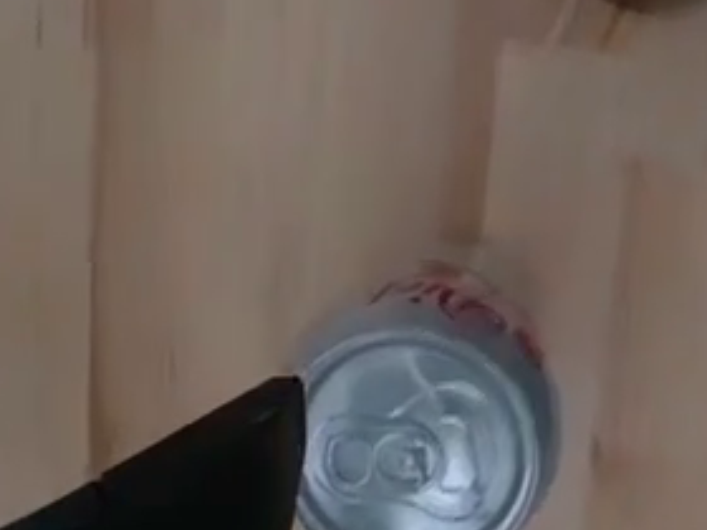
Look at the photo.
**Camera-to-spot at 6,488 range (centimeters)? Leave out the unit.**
32.7

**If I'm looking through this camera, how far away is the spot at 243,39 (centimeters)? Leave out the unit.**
28.4

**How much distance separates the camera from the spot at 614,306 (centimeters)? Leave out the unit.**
27.2

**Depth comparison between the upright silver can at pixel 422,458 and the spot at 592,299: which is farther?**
spot at 592,299

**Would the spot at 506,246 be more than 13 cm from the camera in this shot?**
yes

